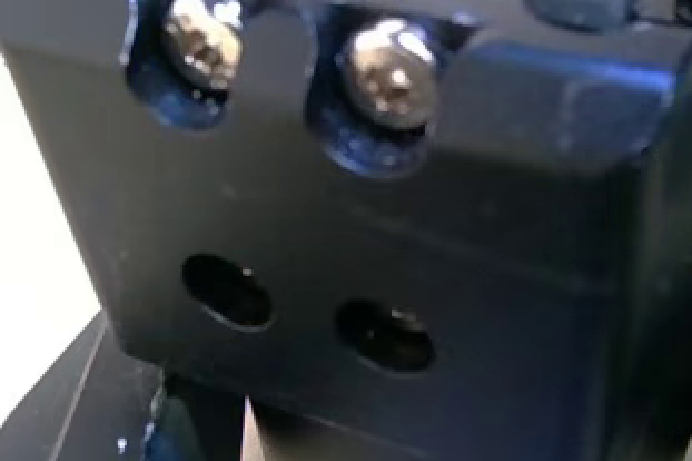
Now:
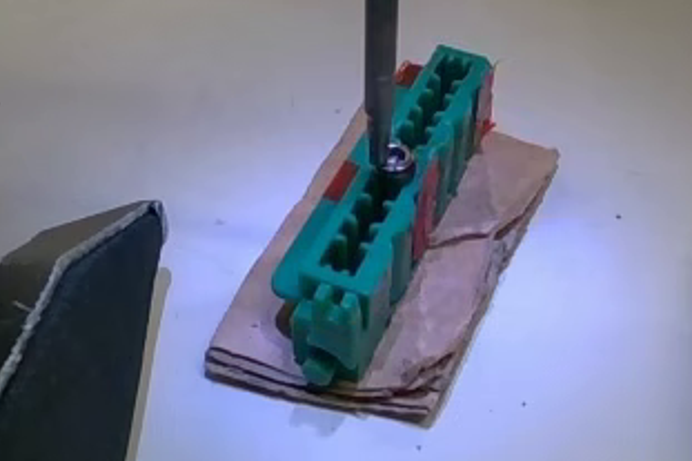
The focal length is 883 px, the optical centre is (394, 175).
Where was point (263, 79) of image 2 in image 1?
out of view
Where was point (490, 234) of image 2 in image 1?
out of view
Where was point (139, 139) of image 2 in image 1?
out of view
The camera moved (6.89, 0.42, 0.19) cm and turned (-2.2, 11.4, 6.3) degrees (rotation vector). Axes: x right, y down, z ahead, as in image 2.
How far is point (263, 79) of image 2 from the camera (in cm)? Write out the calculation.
In image 1: out of view, so can't triangulate
Estimated depth ≈ 13.3 cm
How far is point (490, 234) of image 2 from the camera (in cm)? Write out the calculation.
In image 1: out of view, so can't triangulate
Estimated depth ≈ 11.0 cm
